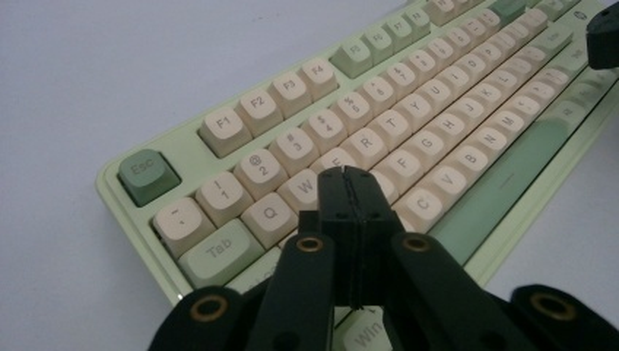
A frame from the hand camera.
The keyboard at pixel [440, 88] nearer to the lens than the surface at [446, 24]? yes
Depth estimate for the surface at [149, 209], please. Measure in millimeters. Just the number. 127
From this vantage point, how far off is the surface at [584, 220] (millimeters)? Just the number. 170
